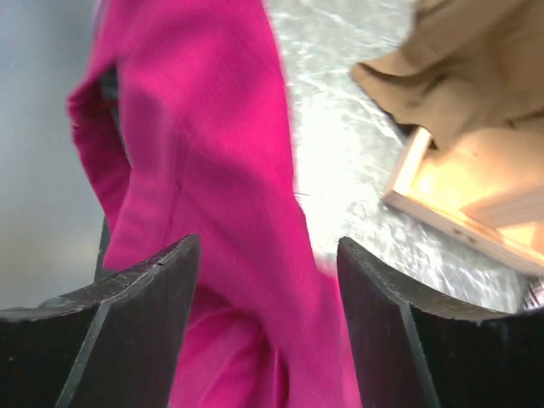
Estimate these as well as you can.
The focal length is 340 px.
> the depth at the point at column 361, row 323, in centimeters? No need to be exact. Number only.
11
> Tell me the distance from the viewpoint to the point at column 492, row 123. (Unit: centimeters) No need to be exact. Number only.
52
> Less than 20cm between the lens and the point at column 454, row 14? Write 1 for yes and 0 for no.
0
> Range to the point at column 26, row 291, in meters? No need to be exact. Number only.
0.43
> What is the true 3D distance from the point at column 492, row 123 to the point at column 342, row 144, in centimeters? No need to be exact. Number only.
24
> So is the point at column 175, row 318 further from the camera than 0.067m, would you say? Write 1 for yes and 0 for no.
1
